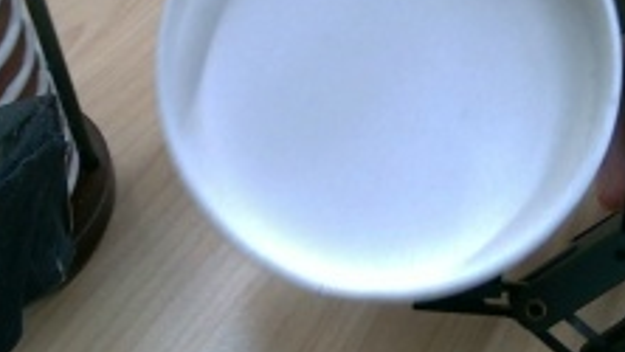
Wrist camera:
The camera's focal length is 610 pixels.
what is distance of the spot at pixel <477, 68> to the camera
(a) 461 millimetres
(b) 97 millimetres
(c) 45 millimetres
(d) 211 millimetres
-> b
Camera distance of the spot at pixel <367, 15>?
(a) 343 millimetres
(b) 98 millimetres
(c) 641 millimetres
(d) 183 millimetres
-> b
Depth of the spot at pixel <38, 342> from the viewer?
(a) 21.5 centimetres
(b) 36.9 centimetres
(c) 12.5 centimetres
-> a
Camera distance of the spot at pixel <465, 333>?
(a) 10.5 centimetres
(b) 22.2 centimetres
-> b
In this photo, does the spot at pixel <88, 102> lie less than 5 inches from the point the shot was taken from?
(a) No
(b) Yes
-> a
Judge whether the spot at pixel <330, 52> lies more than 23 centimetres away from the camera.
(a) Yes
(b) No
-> b
